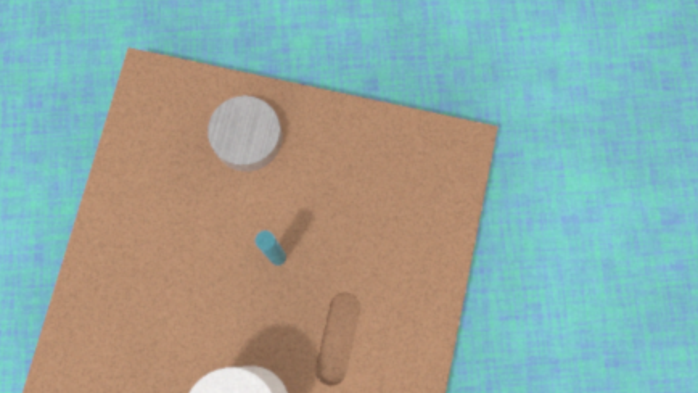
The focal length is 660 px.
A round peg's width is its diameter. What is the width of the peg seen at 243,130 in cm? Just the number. 3
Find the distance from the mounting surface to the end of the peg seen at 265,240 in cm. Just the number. 5
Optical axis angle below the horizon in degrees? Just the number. 76
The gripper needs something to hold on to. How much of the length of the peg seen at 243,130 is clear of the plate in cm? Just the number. 1
